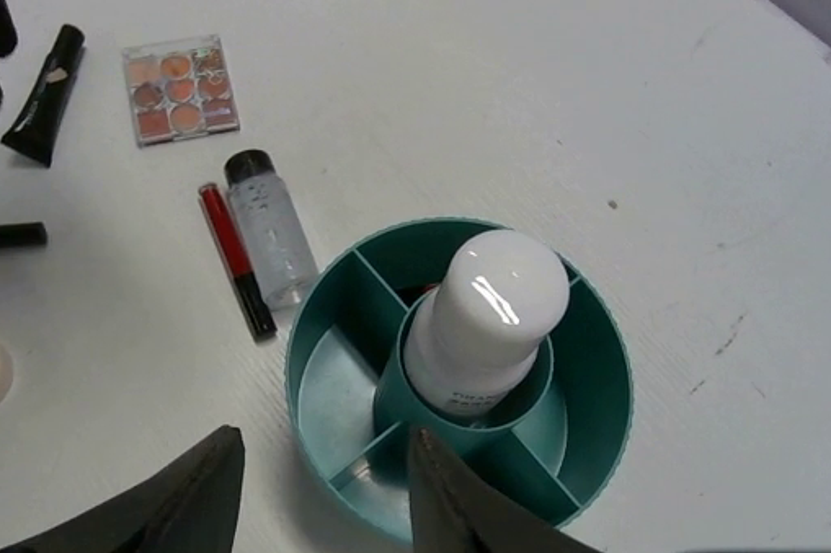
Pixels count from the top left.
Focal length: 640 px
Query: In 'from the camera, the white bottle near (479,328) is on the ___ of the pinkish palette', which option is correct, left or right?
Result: right
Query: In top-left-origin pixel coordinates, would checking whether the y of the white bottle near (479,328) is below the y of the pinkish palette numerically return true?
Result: no
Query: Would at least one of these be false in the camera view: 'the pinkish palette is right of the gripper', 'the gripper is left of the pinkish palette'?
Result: yes
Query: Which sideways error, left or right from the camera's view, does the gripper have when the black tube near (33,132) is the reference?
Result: right
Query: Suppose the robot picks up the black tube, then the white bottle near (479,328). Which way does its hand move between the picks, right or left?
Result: right
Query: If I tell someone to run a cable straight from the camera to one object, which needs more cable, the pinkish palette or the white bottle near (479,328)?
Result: the pinkish palette
